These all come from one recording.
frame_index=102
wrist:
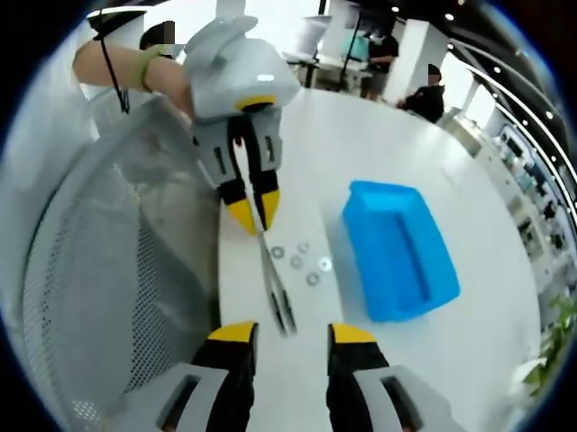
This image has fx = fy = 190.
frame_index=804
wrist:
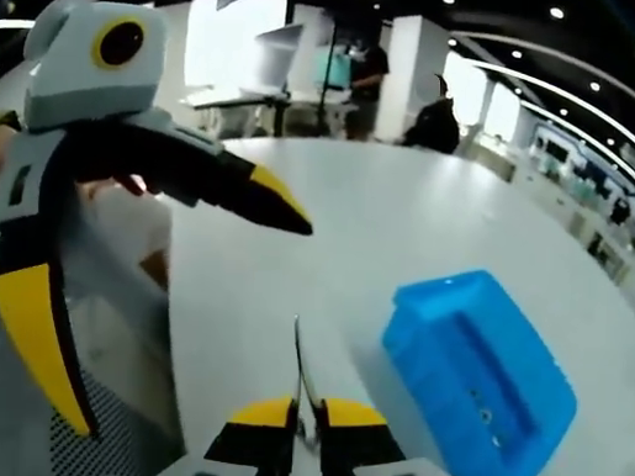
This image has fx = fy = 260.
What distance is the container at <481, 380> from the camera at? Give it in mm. 171 mm
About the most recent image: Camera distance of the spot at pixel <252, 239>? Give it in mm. 284 mm
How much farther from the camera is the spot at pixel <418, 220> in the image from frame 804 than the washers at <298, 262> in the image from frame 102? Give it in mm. 176 mm
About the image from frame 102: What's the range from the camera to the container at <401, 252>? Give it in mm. 235 mm
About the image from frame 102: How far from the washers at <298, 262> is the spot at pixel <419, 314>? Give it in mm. 145 mm
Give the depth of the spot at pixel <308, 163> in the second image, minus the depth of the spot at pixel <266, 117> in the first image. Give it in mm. 360 mm
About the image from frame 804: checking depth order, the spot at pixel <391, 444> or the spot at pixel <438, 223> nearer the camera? The spot at pixel <391, 444>
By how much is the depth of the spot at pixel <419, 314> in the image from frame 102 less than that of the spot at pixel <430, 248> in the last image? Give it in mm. 186 mm
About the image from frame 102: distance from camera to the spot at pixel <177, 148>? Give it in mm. 192 mm
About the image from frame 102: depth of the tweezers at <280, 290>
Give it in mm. 195 mm
